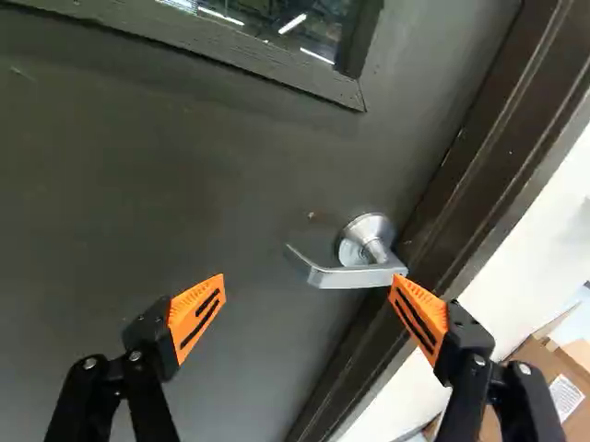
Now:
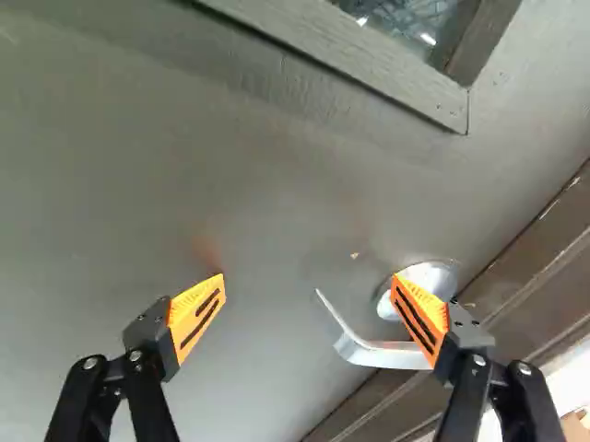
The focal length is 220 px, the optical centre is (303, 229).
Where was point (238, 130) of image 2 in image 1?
[204, 129]
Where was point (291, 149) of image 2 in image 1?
[246, 138]
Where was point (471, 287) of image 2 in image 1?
[408, 229]
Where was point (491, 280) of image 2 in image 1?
[419, 219]
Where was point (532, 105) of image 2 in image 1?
[409, 83]
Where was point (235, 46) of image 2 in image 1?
[193, 71]
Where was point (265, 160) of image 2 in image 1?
[228, 149]
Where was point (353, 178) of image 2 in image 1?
[296, 153]
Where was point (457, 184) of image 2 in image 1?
[373, 148]
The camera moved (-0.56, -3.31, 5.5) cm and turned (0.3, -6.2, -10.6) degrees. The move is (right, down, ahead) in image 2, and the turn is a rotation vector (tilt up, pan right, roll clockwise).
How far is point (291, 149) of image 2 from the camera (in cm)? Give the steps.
Same point in image 1: (246, 138)
Lens distortion: small
Corrected for the turn = (246, 138) rotated by (-0.3, 6.2, 10.6) degrees = (288, 134)
Shift in y = 134 - 149 = -15 px
Pixels from centre = 134 - 229 = -95 px
Depth = (focal length * move down - pixels from centre * move ahead) / shift = (220 * (-3.31) - (-95) * 5.5) / (-15) = (-728.2 - (-522.5)) / (-15) = -205.7 / (-15) = 13.7 cm
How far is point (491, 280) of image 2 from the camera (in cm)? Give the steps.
Same point in image 1: (419, 219)
Lens distortion: small
Corrected for the turn = (419, 219) rotated by (-0.3, 6.2, 10.6) degrees = (451, 245)
Shift in x = 451 - 491 = -40 px
Pixels from centre = 451 - 303 = 148 px
Depth = (focal length * move right - pixels from centre * move ahead) / shift = (220 * (-0.56) - 148 * 5.5) / (-40) = (-123.2 - 814) / (-40) = -937.2 / (-40) = 23.4 cm
